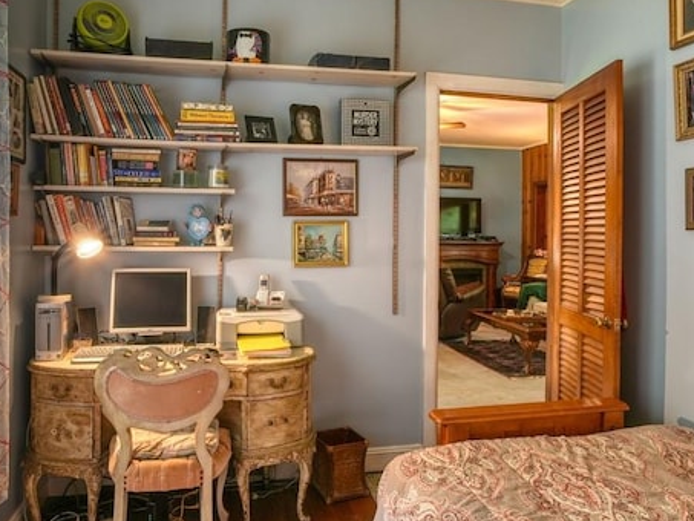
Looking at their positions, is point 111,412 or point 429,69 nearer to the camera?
point 111,412

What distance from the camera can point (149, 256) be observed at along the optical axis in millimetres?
2969

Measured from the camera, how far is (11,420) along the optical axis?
2500mm

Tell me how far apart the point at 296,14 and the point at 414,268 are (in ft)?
4.72

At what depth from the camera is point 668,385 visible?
8.04ft

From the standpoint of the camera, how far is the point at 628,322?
8.92ft

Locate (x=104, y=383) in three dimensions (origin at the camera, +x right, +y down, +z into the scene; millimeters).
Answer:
(-807, 414, 2073)

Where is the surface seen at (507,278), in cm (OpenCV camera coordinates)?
(227, 25, 827)

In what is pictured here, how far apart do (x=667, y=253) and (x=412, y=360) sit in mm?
1390

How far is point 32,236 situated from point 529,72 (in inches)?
103

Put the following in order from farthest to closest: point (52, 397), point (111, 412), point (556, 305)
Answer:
point (556, 305) > point (52, 397) > point (111, 412)

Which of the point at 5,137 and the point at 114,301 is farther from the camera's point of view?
the point at 114,301

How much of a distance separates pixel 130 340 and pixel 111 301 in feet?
0.70

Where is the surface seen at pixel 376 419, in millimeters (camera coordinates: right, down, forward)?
(159, 853, 3209)

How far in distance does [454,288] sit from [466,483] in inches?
211

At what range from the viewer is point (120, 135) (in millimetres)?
2784

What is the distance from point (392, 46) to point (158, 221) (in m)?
1.50

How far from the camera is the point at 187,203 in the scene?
298 cm

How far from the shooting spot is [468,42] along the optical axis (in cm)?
323

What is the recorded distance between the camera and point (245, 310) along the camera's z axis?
9.22ft

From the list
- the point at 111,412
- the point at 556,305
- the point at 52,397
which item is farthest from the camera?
the point at 556,305

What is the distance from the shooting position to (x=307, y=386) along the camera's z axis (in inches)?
105
